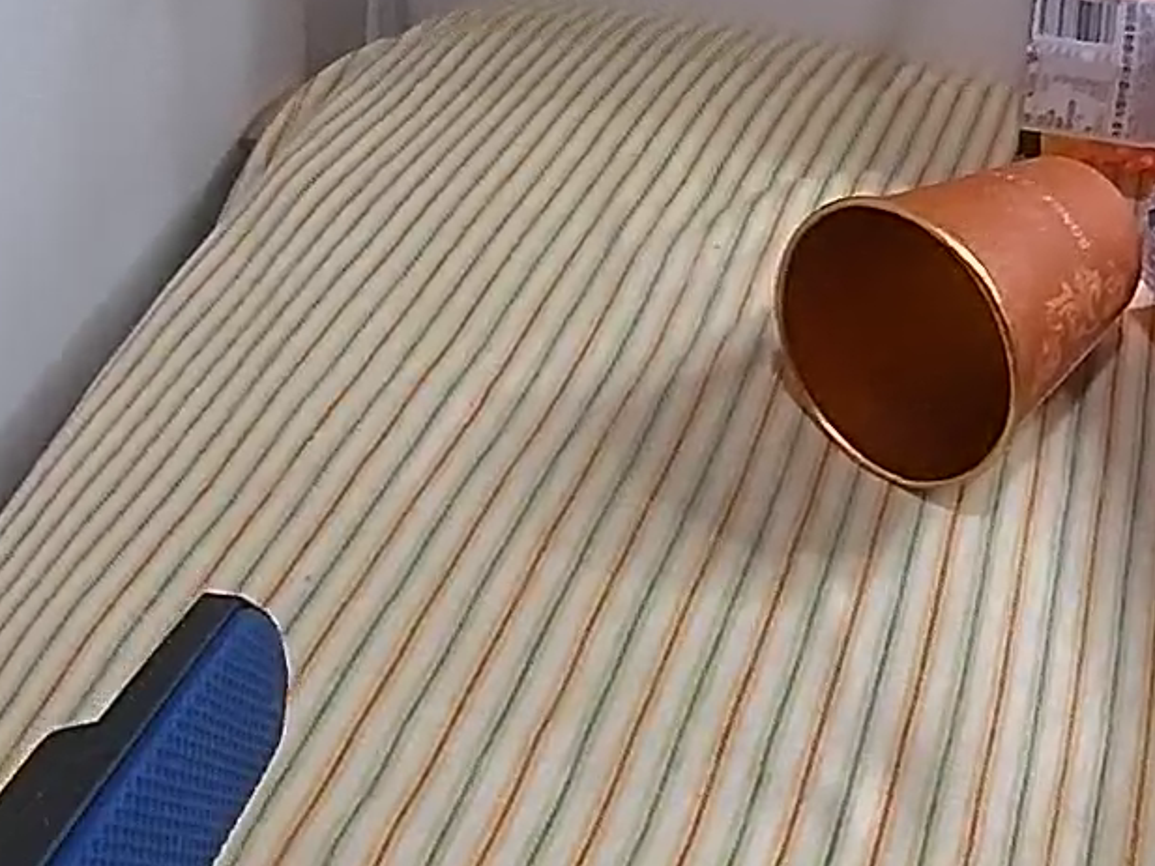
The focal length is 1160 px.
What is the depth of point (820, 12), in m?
0.453
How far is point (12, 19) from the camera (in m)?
0.295
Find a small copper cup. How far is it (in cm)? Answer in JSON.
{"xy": [933, 315], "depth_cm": 31.7}
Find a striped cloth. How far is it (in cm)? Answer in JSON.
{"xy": [714, 797], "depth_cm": 22.3}
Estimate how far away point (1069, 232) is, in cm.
28.4
